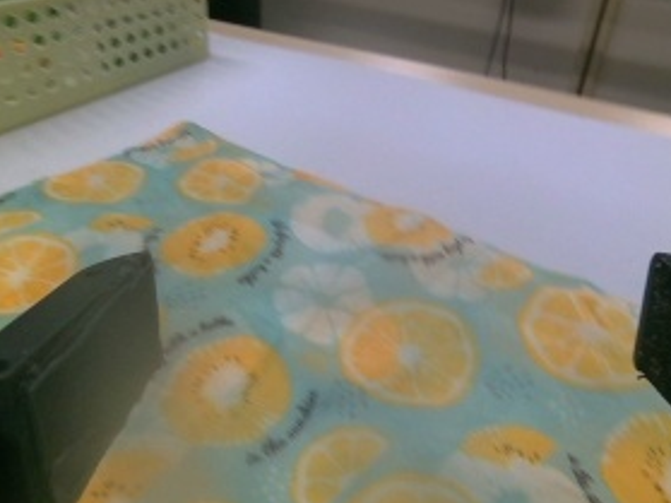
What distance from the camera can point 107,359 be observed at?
0.08 m

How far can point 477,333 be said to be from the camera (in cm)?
20.4

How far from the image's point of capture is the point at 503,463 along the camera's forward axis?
16.3 centimetres

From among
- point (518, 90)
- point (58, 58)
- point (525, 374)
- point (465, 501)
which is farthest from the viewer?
point (518, 90)

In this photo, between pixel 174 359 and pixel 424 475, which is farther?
pixel 174 359

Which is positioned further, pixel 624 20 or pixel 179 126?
pixel 624 20

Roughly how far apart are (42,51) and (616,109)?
0.47m

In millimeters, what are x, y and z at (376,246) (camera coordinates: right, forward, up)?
(19, 243, 2)

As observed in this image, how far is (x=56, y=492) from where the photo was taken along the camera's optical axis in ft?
0.21

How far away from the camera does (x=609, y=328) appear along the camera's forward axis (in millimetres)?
201

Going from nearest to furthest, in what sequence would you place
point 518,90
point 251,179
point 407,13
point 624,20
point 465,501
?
point 465,501
point 251,179
point 518,90
point 624,20
point 407,13

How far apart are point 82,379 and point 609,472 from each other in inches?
6.15

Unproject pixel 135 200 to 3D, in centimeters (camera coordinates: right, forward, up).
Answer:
(-10.5, 27.7, 2.7)

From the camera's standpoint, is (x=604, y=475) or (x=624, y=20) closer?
(x=604, y=475)

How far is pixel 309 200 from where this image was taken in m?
0.27

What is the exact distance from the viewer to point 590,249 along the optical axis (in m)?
0.26

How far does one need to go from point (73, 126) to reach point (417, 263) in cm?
27.7

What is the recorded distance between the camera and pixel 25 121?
369 mm

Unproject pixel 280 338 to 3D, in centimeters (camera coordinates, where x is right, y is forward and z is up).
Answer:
(-2.1, 20.7, -3.4)

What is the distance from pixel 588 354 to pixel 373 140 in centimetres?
20.9

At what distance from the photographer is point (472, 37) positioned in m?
1.46

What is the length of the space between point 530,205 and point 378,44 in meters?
1.48

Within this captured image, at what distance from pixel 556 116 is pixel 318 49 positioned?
302 mm
